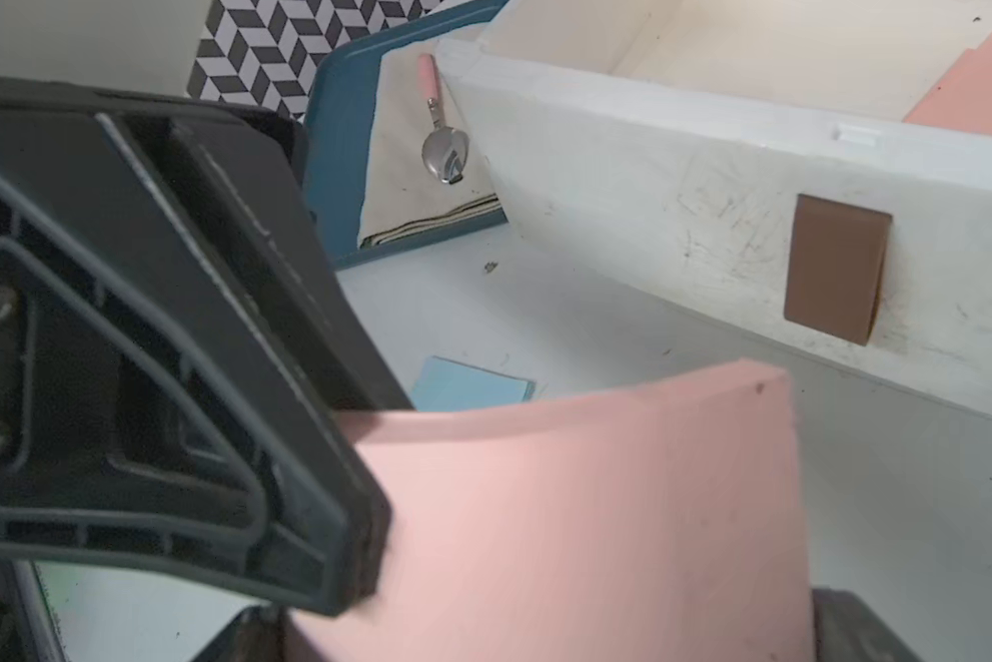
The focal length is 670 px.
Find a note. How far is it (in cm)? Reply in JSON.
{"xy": [584, 548], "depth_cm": 7.0}
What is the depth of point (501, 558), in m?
0.070
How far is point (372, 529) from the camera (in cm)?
7.3
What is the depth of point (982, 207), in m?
0.130
